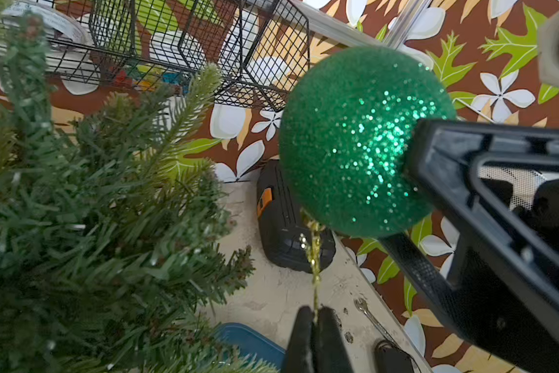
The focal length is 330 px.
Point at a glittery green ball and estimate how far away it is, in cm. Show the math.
Position in the image: (363, 97)
Edges: (339, 231), (386, 49)
Span in the image = sqrt((386 - 339)^2 + (231 - 49)^2) = 188 px
Actual span: about 5.1 cm
Distance = focal length * actual span / span in the image = 330 * 5.1 / 188 = 9.0 cm
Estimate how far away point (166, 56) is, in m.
0.479
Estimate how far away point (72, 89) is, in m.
0.437
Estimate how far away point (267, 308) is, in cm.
54.9
